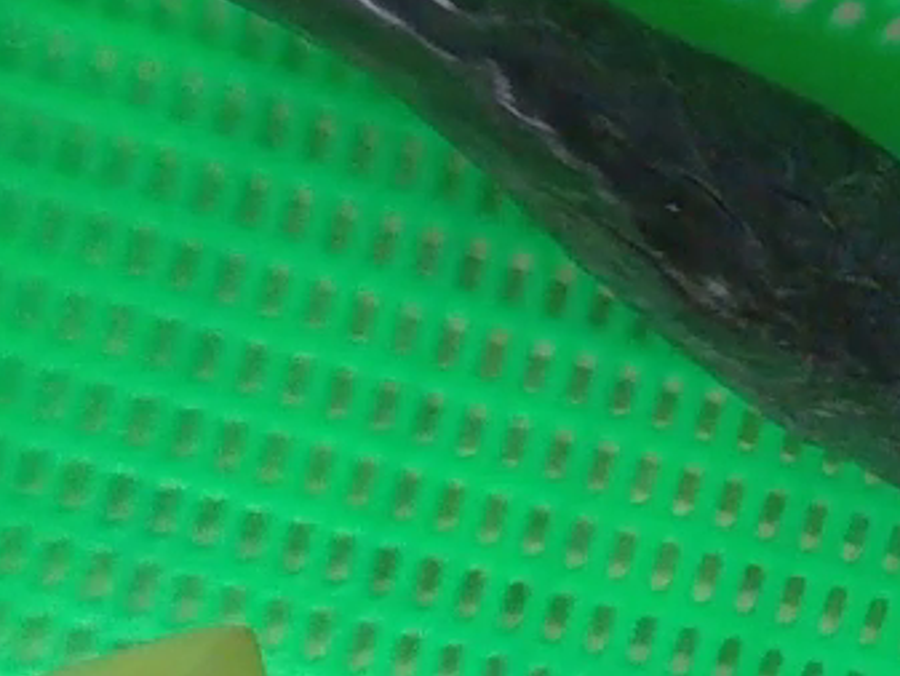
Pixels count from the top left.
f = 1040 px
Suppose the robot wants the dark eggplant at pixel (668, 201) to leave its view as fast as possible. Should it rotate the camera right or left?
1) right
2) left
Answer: 2
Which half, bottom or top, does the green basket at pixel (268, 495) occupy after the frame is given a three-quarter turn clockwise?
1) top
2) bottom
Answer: 2
